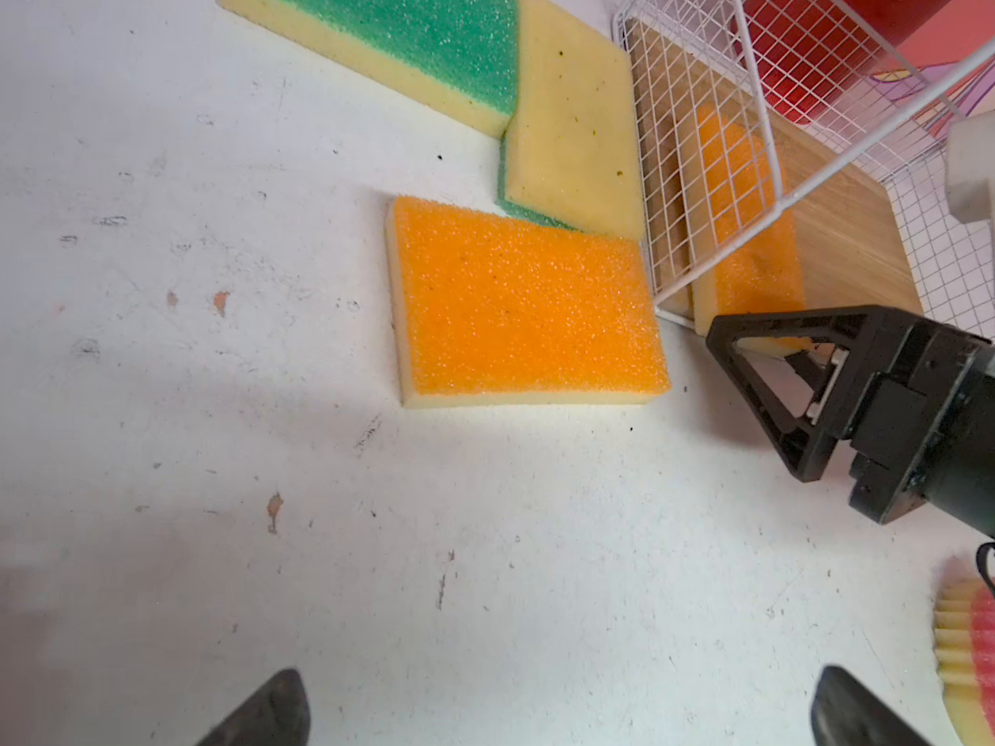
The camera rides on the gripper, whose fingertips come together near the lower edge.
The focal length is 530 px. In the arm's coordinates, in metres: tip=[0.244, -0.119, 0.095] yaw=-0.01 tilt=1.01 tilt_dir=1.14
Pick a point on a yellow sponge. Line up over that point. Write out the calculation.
Yellow sponge: at (768, 287)
Going straight down, the gripper lands at: (400, 684)
Offset right in the image ~ 0.162 m
Offset up in the image ~ 0.170 m
Image right, in the arm's axes = (cos(yaw), sin(yaw)) = (cos(-0.01), sin(-0.01)) = (1.000, -0.010)
Image up, in the arm's axes = (-sin(yaw), cos(yaw)) = (0.010, 1.000)
Move = offset right * image right + offset up * image up = 0.162 * (1.000, -0.010) + 0.170 * (0.010, 1.000) = (0.164, 0.168) m
Goal = tip + move = (0.244, -0.119) + (0.164, 0.168) = (0.408, 0.049) m
Length of the move = sqrt(0.164**2 + 0.168**2) = 0.235 m
Lined up to begin with (within 0.02 m)? 0.235 >= 0.02, so no
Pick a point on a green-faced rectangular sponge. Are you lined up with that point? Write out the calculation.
Green-faced rectangular sponge: at (573, 133)
Going straight down, the gripper lands at: (400, 684)
Offset right in the image ~ 0.049 m
Offset up in the image ~ 0.216 m
Image right, in the arm's axes = (cos(yaw), sin(yaw)) = (cos(-0.01), sin(-0.01)) = (1.000, -0.010)
Image up, in the arm's axes = (-sin(yaw), cos(yaw)) = (0.010, 1.000)
Move = offset right * image right + offset up * image up = 0.049 * (1.000, -0.010) + 0.216 * (0.010, 1.000) = (0.051, 0.216) m
Goal = tip + move = (0.244, -0.119) + (0.051, 0.216) = (0.295, 0.097) m
Length of the move = sqrt(0.051**2 + 0.216**2) = 0.222 m
Lined up (within 0.02 m)? 0.222 >= 0.02, so no
